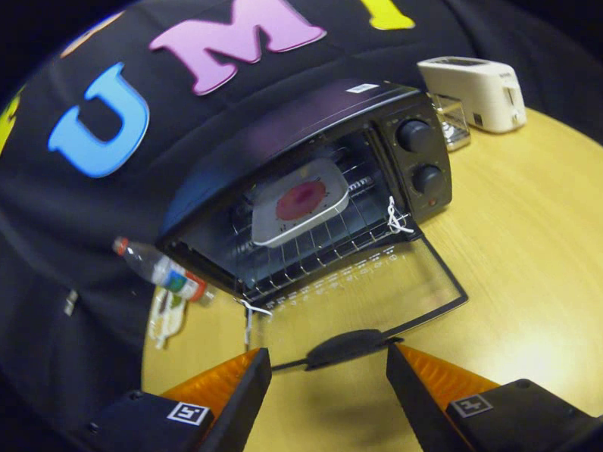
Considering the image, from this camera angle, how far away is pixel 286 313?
0.31 m

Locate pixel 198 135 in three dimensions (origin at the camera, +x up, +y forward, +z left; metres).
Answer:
(0.277, 0.559, 0.274)

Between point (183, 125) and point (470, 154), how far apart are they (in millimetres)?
657

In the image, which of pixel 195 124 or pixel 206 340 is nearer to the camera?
pixel 206 340

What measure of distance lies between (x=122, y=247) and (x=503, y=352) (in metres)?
0.54

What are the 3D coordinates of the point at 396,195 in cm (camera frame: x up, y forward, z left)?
(4.1, 26.1, -10.7)

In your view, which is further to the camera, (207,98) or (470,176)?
(207,98)

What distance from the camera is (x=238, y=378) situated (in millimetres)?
94

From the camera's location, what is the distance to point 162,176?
0.60 m

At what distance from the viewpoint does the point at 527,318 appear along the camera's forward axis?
0.514 ft

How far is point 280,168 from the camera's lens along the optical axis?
220 millimetres

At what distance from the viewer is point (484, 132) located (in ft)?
1.22

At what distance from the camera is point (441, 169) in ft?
0.79

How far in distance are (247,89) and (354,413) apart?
0.74 metres

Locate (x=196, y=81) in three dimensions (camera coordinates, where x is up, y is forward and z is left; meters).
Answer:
(0.418, 0.456, 0.272)

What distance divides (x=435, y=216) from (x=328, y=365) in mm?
267

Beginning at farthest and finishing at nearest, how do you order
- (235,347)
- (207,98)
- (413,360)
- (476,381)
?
(207,98), (235,347), (413,360), (476,381)

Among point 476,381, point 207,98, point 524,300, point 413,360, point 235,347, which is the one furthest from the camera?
point 207,98

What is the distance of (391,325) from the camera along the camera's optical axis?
236 millimetres

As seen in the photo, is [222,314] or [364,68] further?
[364,68]

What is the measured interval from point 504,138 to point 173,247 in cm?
61.7

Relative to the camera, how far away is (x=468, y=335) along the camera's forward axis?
0.607ft
